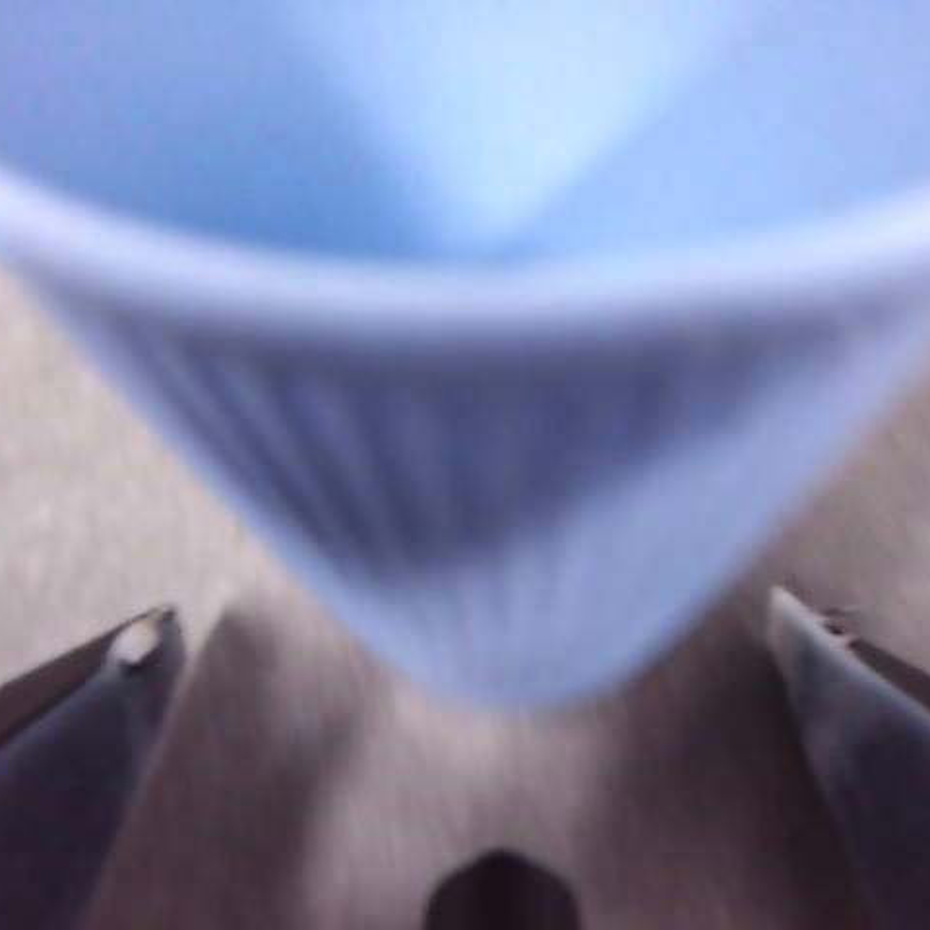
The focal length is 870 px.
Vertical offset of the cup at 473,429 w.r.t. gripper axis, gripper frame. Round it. 5 cm up
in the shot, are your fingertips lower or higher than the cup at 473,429 lower
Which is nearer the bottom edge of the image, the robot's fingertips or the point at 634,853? the point at 634,853
